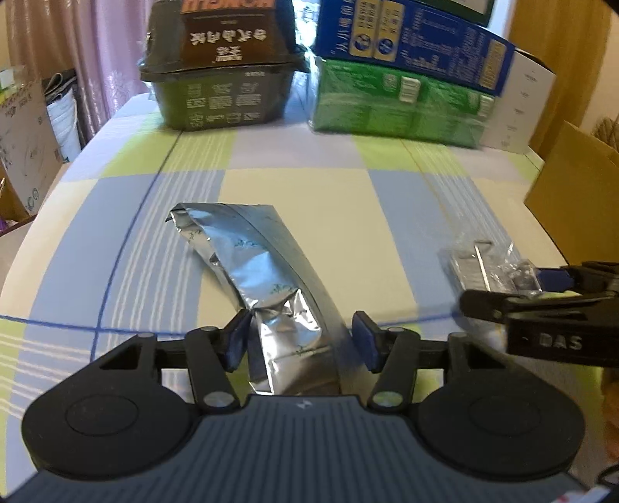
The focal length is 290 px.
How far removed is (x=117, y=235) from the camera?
20.7cm

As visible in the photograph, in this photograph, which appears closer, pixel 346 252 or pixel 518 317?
pixel 518 317

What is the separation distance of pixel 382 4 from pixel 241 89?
7.58 inches

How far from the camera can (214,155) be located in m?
0.291

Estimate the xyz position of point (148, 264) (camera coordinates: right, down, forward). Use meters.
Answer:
(-0.115, 0.013, 0.193)

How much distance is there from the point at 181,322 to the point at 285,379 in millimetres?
96

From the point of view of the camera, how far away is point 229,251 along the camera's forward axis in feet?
0.448

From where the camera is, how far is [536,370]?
0.151m

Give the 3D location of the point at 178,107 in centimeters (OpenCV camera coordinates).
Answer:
(-14.9, -16.5, 29.2)

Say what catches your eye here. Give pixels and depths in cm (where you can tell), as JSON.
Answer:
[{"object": "silver foil pouch", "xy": [263, 278]}, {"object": "checked worktop", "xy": [387, 216], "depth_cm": 25.0}]

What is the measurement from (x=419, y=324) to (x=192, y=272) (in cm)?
16.2

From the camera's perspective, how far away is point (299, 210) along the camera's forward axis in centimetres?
24.4

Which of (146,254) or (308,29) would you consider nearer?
(146,254)

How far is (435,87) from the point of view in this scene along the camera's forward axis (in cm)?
30.0

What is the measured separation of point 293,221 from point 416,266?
10.6 centimetres

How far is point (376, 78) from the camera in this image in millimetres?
291

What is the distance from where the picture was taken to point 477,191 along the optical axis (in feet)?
0.981

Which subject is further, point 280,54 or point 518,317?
point 280,54
